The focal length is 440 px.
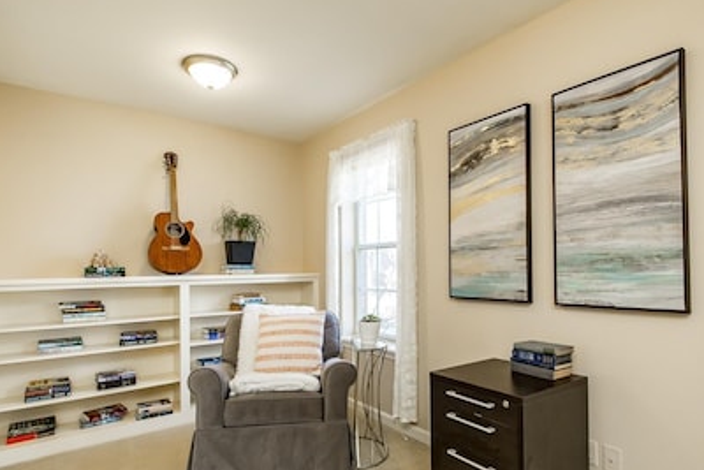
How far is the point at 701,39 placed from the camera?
5.55 ft

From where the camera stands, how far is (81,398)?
2.95 metres

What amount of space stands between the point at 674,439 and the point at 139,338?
10.6 feet

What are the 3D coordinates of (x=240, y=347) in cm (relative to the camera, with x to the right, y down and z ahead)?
(-67, 69, 261)

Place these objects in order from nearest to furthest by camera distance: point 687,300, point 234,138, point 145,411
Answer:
1. point 687,300
2. point 145,411
3. point 234,138

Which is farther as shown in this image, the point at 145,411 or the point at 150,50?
the point at 145,411

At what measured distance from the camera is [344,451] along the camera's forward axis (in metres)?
2.17

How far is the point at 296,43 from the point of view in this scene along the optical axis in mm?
2551

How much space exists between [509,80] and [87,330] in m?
3.25

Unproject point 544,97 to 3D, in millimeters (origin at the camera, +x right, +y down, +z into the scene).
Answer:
(959, -670, 2215)

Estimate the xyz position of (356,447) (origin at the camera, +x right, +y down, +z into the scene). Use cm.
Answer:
(3, 137, 269)

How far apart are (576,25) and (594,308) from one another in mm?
1322

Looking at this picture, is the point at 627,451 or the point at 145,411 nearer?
the point at 627,451

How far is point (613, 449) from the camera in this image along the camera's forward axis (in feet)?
5.97

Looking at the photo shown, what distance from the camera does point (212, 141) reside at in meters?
3.87

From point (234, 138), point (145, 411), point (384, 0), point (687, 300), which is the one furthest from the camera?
point (234, 138)

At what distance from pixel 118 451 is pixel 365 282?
2.08 m

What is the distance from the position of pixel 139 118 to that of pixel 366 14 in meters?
2.14

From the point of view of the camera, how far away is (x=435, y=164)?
2860mm

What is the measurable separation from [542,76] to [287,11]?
1304mm

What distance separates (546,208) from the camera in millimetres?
2157

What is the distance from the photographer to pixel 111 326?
3.25 metres

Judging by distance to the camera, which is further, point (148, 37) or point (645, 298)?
point (148, 37)
